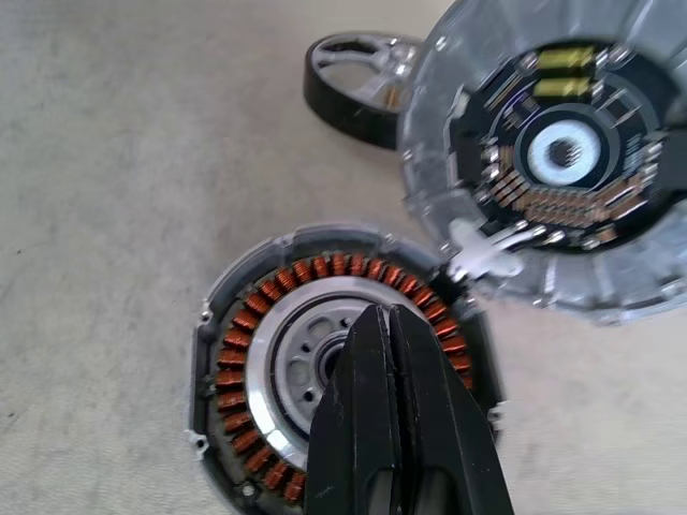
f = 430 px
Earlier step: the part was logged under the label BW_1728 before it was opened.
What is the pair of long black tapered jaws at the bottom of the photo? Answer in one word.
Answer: Gripper
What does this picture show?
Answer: A dark gripper reaches over a partly dismantled electric motor on a pale, speckled surface, with a round cover holding electronics and a black ring-shaped part nearby.
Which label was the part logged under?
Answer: BW_1728
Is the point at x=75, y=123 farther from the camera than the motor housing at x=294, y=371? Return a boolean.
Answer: True
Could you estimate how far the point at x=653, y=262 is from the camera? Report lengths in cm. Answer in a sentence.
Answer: Looking through the camera, the point at x=653, y=262 is about 8.4 cm away.
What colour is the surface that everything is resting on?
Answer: The surface is a pale greyish beige.
